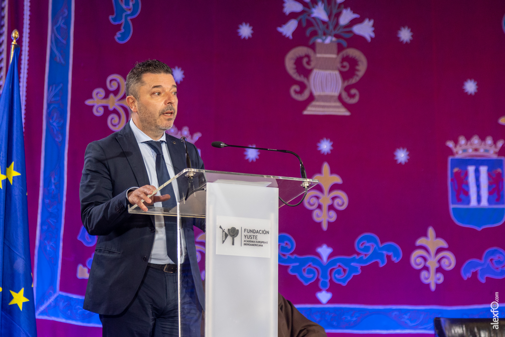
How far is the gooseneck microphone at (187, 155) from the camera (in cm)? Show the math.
Edge pixels: (182, 136), (190, 168)
Real size across the line of sight ≈ 11.1 cm
Size in pixels = sqrt((190 - 182)^2 + (168 - 136)^2) = 33 px
Focal length ≈ 2190 px
Depth = focal length * real size / size in pixels = 2190 * 11.1 / 33 = 736.6 cm
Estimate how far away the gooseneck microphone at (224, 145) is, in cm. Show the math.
Edge pixels: (214, 141), (296, 206)
Real size across the line of sight ≈ 35.3 cm
Size in pixels = sqrt((296 - 214)^2 + (206 - 141)^2) = 105 px
Depth = focal length * real size / size in pixels = 2190 * 35.3 / 105 = 736.3 cm
